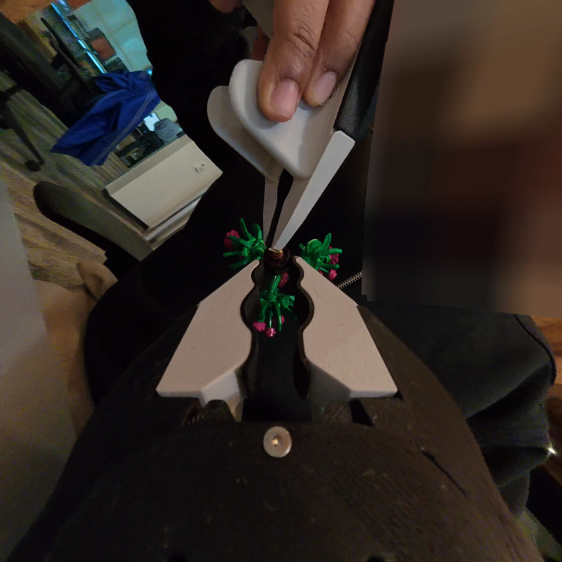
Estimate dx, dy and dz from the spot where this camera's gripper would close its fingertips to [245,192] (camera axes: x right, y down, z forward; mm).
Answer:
(-42, -89, 125)

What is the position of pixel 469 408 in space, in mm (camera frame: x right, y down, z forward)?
(168, 113, 209)

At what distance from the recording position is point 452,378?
21.8 centimetres

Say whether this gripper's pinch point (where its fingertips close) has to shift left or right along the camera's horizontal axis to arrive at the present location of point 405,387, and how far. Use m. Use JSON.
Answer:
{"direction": "right", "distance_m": 0.034}

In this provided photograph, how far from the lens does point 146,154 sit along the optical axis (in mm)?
3632

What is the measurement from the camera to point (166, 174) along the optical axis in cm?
275.5

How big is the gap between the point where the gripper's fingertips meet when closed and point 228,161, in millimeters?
227

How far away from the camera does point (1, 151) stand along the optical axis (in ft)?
4.797

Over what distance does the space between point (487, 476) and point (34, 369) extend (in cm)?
17.3

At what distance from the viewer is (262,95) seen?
94mm

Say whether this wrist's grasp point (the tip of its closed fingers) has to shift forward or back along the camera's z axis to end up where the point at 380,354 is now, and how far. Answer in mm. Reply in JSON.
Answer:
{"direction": "back", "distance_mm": 78}

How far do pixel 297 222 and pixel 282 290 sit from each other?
48 millimetres

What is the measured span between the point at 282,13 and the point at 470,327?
274 millimetres

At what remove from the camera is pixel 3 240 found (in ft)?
0.481

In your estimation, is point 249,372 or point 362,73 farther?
point 362,73

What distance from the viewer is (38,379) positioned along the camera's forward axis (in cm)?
11.2

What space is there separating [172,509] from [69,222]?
0.371 meters

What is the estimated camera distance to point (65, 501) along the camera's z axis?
4.5 cm

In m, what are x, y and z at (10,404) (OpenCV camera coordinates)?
(-0.110, 0.051, 0.096)

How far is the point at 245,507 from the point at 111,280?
0.337 m

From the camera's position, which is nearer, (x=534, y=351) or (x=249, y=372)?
(x=249, y=372)

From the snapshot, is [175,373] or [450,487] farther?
[175,373]

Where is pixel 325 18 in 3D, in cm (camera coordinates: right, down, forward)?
(1.7, -9.8, 8.8)

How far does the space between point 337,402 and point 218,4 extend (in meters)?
0.154

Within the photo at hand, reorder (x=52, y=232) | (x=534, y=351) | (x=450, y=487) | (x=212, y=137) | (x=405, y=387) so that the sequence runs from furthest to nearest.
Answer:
(x=52, y=232) → (x=212, y=137) → (x=534, y=351) → (x=405, y=387) → (x=450, y=487)

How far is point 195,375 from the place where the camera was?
6.8 centimetres

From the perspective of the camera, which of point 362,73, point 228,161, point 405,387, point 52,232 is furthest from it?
point 52,232
